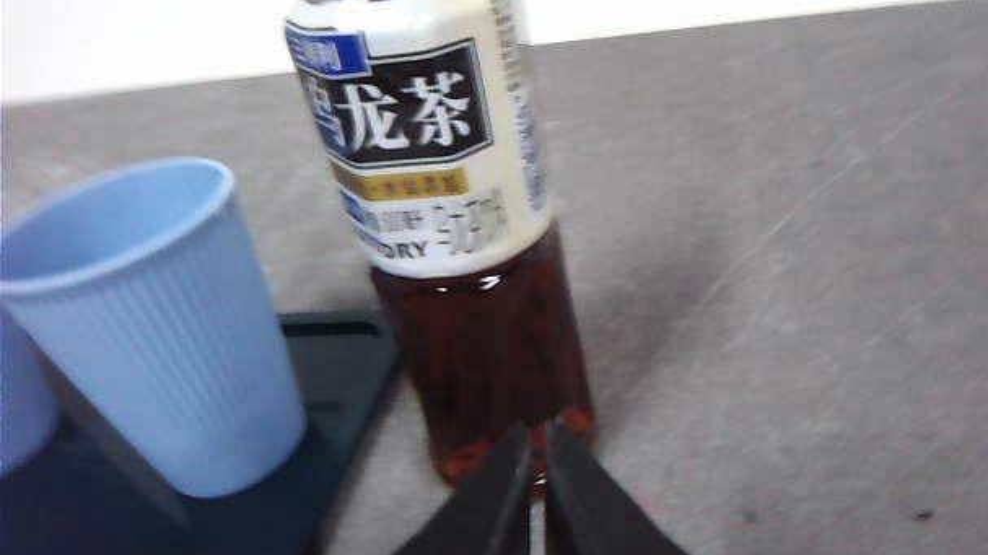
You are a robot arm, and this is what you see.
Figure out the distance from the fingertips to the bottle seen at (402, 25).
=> About 4.1 in
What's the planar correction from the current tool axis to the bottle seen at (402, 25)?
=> Left 1.2 in, up 2.5 in
